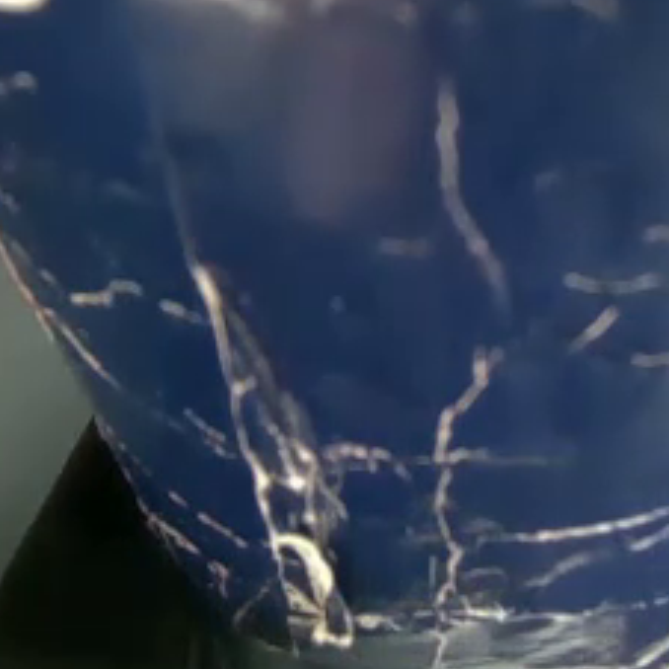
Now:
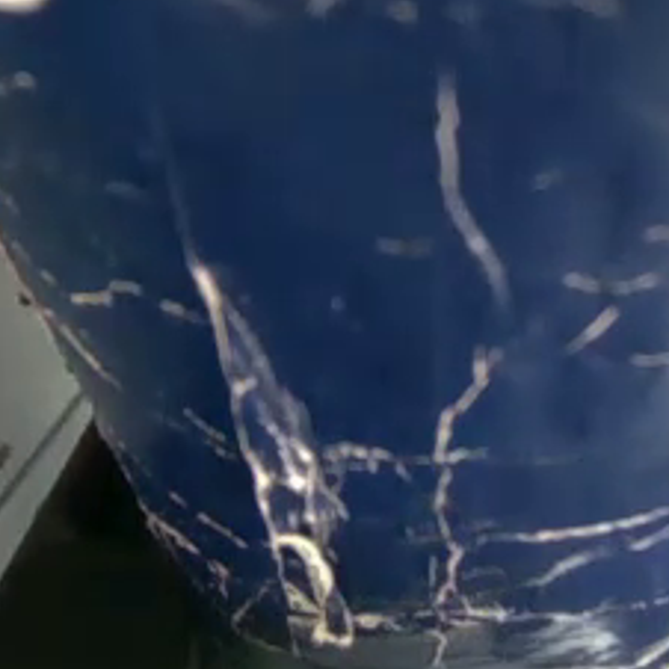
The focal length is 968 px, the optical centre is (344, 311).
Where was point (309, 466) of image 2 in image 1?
on the gripper
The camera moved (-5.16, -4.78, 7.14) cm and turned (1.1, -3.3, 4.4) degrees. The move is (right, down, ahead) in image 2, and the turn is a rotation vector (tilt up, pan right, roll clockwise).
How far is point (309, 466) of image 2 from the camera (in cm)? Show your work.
In image 1: it moves with the camera, so can't triangulate
Depth by eye ≈ 5.5 cm
